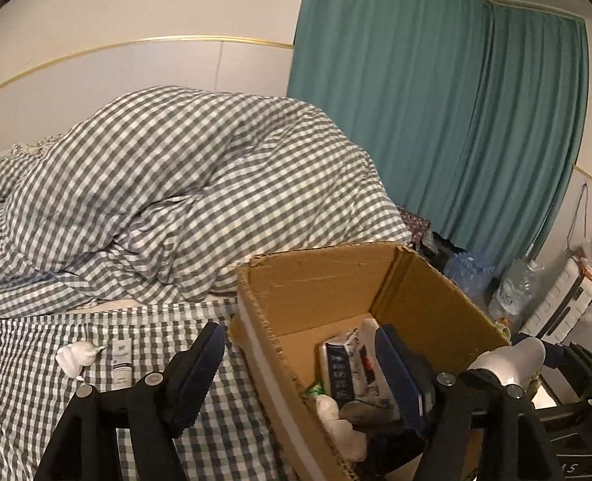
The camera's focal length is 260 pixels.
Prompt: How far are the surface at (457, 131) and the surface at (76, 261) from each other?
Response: 226.3 centimetres

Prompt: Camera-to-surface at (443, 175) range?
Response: 183.0 centimetres

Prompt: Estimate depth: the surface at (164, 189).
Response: 33.6 centimetres

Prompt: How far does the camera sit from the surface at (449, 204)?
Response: 199.4 centimetres

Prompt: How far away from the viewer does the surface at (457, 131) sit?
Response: 163.3 centimetres

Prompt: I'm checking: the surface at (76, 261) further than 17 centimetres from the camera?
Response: yes

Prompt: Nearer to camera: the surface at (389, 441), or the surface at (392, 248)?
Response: the surface at (389, 441)

